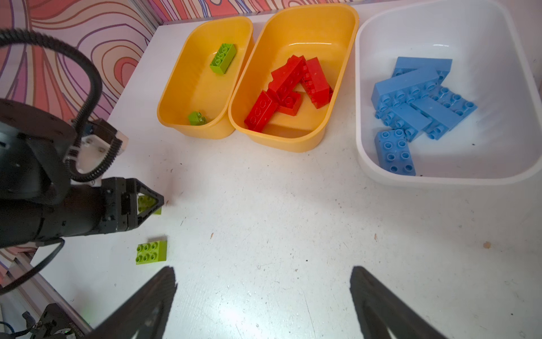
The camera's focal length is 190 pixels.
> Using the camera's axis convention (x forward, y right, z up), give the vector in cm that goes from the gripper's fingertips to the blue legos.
(15.3, 20.6, 13.8)
